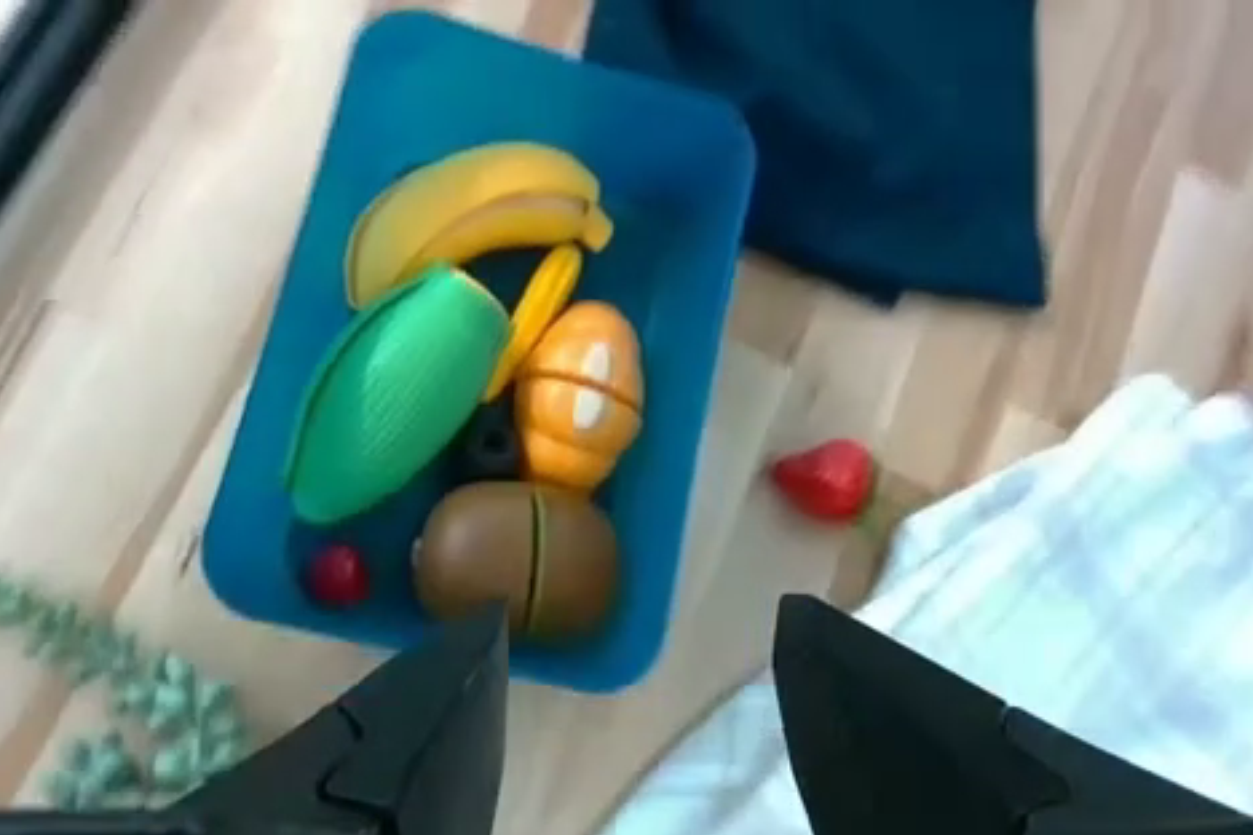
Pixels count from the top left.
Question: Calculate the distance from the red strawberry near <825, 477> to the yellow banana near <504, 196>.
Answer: roughly 147 millimetres

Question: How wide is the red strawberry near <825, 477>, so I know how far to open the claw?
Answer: roughly 32 millimetres

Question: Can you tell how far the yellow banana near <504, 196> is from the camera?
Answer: roughly 292 millimetres

